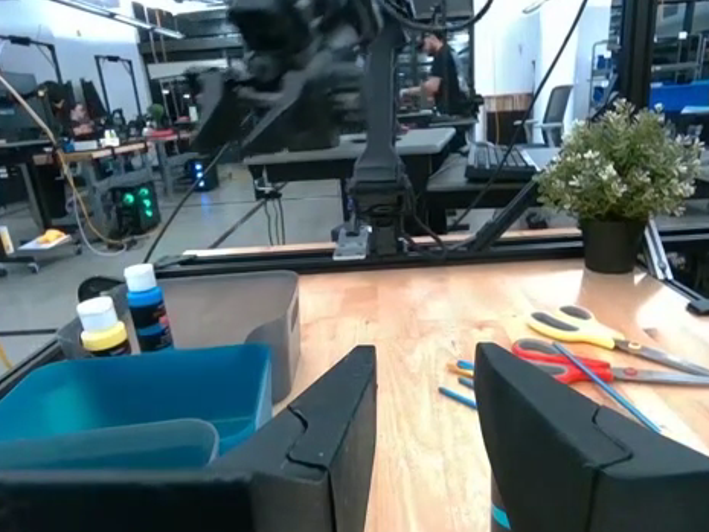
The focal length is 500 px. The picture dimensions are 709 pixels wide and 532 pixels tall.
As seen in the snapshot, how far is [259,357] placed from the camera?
1.301 ft

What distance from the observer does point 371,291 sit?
673 millimetres

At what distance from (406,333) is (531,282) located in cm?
21.6

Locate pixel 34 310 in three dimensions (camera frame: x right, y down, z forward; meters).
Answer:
(-1.998, 0.278, 3.154)

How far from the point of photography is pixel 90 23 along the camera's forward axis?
4790mm

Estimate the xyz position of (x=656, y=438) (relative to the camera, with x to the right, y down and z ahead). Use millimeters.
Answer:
(39, 22, 62)

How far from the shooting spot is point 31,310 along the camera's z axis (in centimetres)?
315.9

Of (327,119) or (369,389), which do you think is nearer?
(369,389)

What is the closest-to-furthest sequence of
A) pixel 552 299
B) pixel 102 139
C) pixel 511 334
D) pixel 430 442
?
1. pixel 430 442
2. pixel 511 334
3. pixel 552 299
4. pixel 102 139

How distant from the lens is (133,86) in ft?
16.18

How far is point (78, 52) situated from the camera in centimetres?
471.3

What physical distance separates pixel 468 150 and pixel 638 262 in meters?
0.74

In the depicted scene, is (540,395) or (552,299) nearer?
(540,395)

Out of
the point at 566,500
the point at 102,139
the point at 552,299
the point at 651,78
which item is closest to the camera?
the point at 566,500

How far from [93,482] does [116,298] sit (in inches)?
20.95

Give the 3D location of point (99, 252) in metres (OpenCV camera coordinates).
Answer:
(-2.201, -0.117, 4.369)

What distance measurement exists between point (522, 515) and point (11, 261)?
4.74m

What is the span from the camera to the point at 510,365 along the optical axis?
91 millimetres

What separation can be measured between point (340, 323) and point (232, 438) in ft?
0.77

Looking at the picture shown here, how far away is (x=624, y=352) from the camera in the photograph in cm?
46.3

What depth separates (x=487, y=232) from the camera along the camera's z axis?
739 mm

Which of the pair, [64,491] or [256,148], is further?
[256,148]

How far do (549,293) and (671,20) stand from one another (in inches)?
209.44
